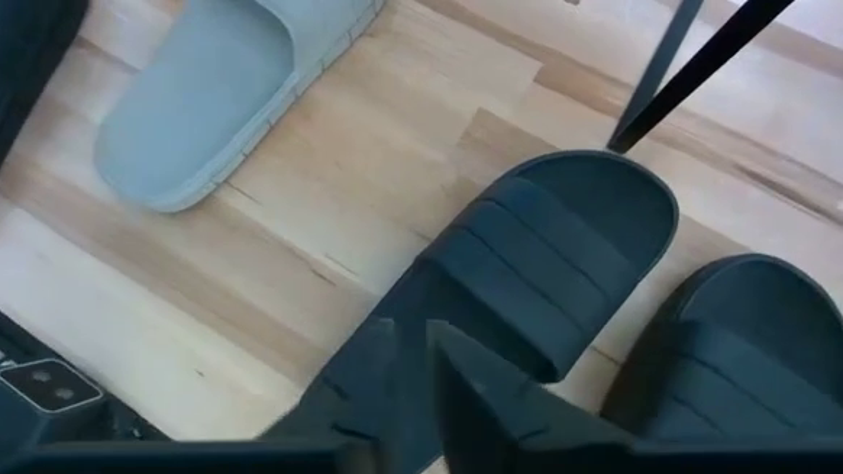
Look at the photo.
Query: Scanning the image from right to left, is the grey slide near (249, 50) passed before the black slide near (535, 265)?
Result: no
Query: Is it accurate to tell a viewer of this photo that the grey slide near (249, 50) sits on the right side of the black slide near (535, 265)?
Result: no
